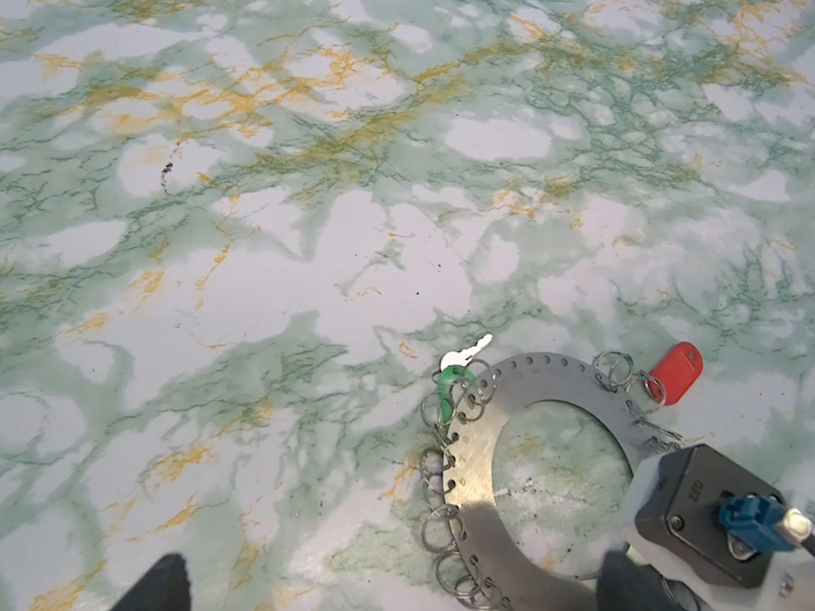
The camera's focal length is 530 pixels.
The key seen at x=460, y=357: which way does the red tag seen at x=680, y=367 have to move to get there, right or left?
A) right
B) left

B)

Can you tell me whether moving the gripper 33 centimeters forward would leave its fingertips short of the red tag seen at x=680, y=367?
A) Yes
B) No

B)

